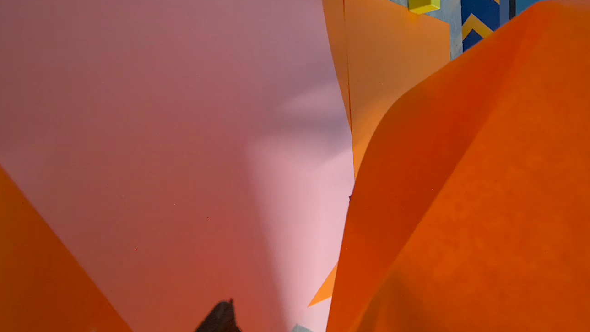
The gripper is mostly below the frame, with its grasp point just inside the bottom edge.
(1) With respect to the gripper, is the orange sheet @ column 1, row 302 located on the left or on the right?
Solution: left
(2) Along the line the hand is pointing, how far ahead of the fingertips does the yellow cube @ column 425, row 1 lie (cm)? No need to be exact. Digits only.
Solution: 34
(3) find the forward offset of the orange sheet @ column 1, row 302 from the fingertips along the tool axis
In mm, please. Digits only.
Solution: 17
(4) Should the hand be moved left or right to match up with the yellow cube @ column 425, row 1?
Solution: right
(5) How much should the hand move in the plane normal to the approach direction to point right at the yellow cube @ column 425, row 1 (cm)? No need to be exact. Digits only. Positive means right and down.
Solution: 12, -6
